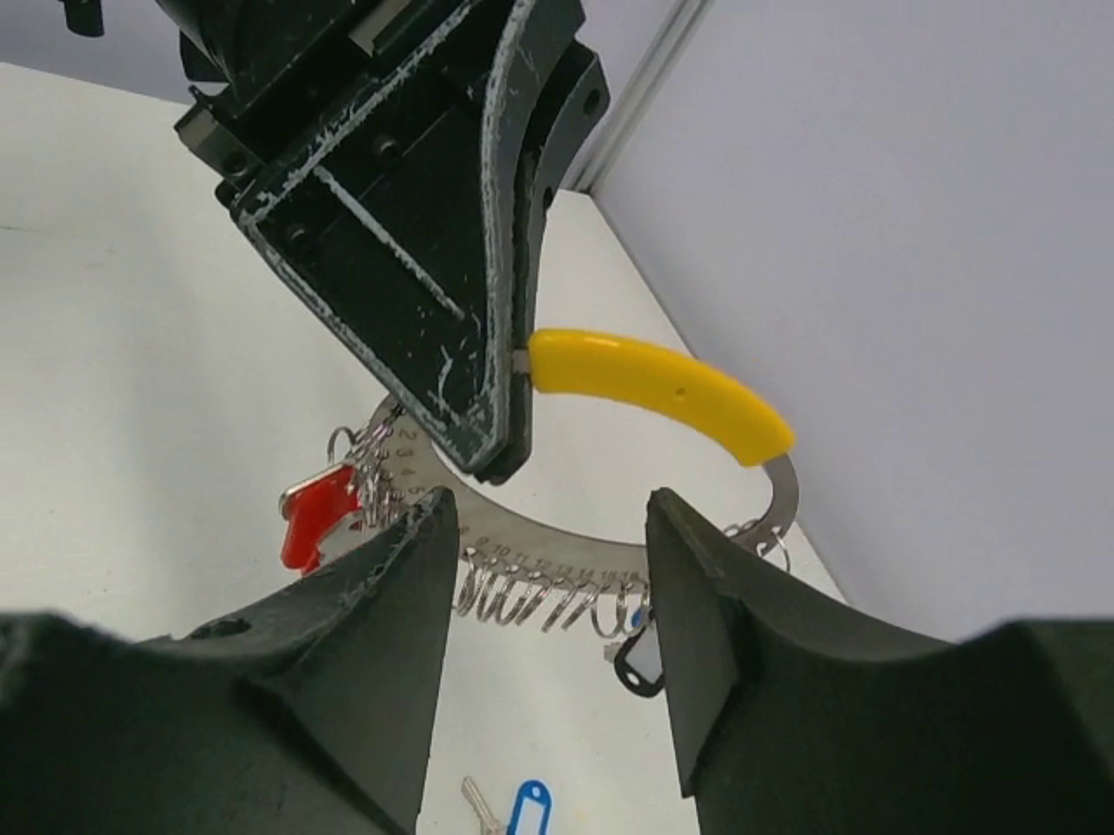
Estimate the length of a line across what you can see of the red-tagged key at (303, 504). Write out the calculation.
Real size ≈ 1.6 cm
Endpoints: (286, 492), (333, 526)
Size in the image = √((333 − 286)² + (526 − 492)²) = 58 px
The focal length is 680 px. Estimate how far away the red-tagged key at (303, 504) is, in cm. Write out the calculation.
Depth = focal length × real size / size in the image = 680 × 1.6 / 58 = 18.8 cm
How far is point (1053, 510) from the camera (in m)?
0.55
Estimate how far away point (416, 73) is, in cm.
15.7
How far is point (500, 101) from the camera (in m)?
0.15
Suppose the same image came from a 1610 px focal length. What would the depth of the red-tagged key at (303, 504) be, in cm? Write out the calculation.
Depth = focal length × real size / size in the image = 1610 × 1.6 / 58 = 44.4 cm
